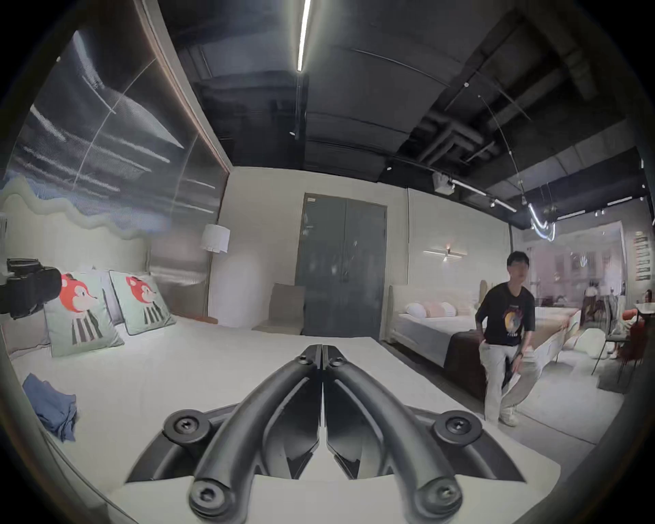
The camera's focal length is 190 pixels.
Estimate how far from the lens the surface at 279,194 is. (in feet) -> 9.8 feet.
Of the surface at 351,107 and the surface at 465,382, is the latter farther from the camera? -> Nope.
How far does the camera sit from the surface at 476,366 (feet)? -> 3.7 feet.
Is it the surface at 180,260 or the surface at 298,173 that's farther from the camera? -> The surface at 298,173.
How far into the scene is the surface at 411,310, counting from the camera (feet)? -> 8.8 feet.
Tell me the distance between the surface at 298,173 and the surface at 476,366. (in feet) -> 11.5 feet.
